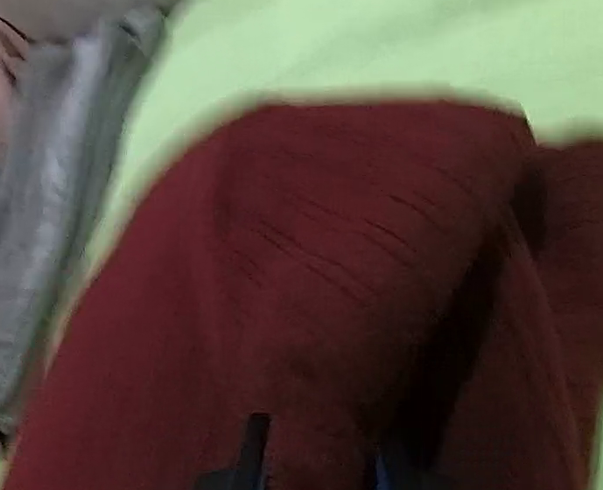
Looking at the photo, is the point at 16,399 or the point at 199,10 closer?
the point at 16,399

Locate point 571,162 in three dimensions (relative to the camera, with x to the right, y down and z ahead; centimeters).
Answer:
(8.3, -2.7, 15.2)

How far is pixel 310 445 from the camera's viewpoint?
99mm

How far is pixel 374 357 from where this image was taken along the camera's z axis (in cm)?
10.6

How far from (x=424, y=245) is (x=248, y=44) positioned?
1.049ft

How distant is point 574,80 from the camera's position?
18.4cm

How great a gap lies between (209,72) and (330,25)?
5.57 inches

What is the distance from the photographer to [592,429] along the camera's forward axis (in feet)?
0.41

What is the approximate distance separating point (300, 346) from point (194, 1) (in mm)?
503

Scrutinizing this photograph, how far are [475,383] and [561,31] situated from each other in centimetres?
16.2

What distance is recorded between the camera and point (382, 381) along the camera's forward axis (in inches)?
4.14

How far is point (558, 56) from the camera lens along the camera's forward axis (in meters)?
0.19

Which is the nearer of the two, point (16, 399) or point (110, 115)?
point (16, 399)

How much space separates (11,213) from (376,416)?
0.64 meters

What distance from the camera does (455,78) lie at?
230mm

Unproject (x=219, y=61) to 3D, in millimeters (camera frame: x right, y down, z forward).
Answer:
(-65, -146, 413)

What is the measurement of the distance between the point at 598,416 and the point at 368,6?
0.827 ft

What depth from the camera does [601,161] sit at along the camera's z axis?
15.2 centimetres

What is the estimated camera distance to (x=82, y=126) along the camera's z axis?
50.9cm

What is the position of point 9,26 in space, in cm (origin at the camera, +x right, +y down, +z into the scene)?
(-40.9, -31.5, 64.1)
